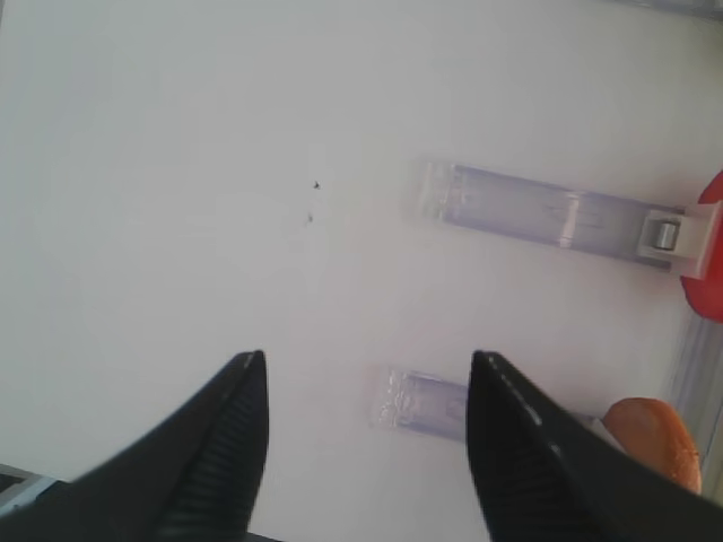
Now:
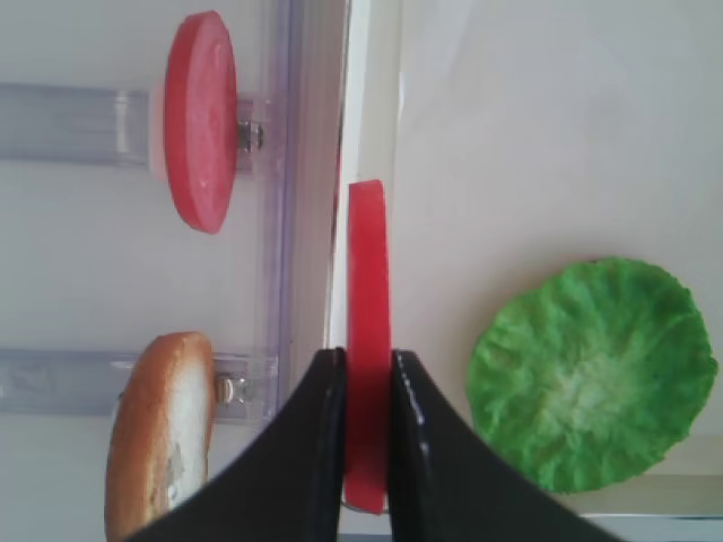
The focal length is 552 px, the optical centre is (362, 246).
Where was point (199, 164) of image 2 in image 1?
out of view
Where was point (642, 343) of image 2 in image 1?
out of view
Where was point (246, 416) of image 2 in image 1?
hidden
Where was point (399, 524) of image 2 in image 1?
on the gripper
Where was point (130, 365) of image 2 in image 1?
hidden
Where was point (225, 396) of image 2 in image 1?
hidden
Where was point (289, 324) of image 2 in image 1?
[691, 406]
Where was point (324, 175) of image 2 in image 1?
out of view
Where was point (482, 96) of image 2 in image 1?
out of view
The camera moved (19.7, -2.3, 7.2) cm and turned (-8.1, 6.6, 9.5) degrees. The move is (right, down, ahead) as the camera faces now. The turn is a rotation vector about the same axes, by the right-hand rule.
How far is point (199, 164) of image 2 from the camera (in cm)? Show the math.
Same point in image 1: out of view, so can't triangulate
Estimated depth ~ 18.6 cm
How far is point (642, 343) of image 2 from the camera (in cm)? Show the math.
Same point in image 1: out of view, so can't triangulate
Estimated depth ~ 26.6 cm
